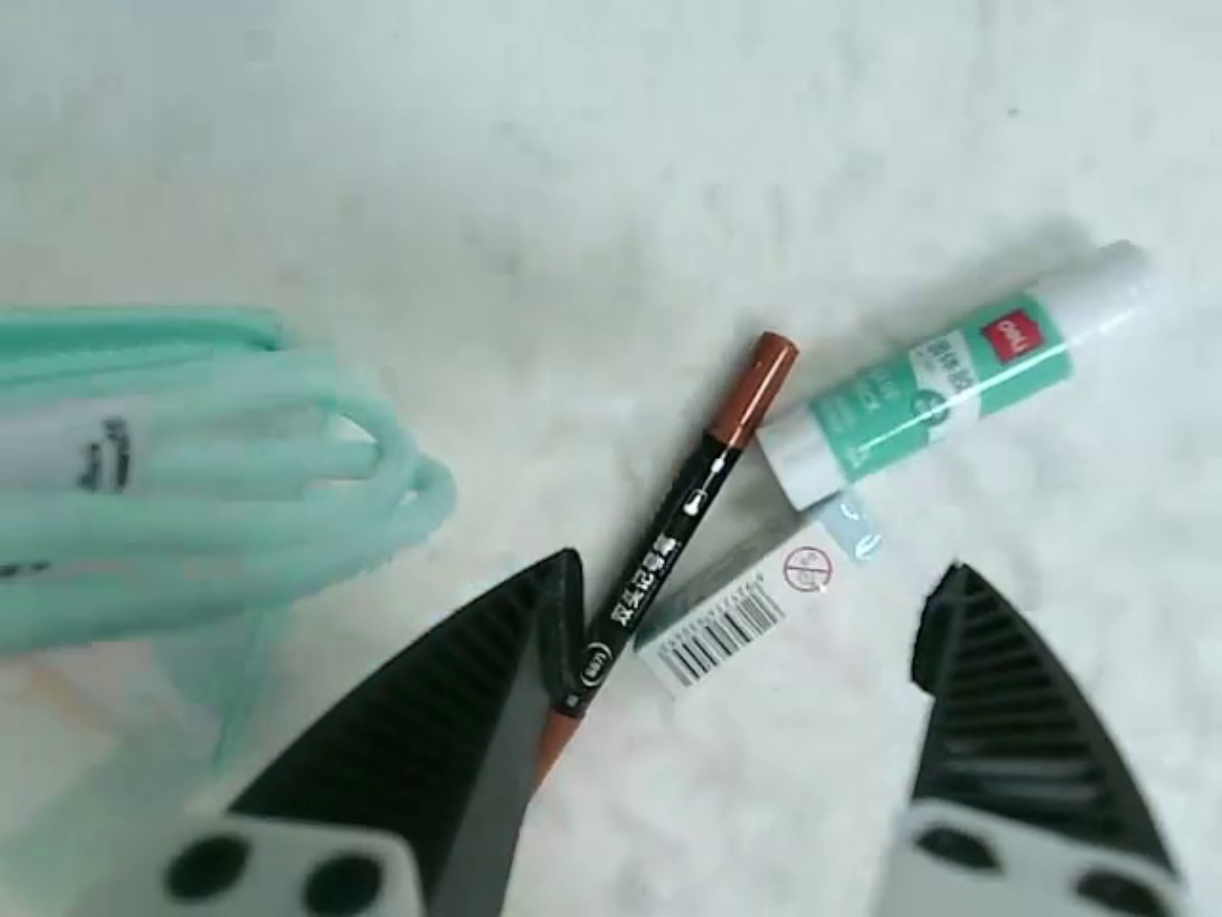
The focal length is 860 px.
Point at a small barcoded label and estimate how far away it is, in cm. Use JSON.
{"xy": [745, 616], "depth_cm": 21.5}
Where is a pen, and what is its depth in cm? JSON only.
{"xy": [701, 476], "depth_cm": 20.7}
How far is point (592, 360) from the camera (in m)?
0.210
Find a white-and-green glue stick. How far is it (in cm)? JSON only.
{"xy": [1016, 344], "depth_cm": 19.1}
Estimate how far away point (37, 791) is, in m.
0.247
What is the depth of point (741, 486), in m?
0.211
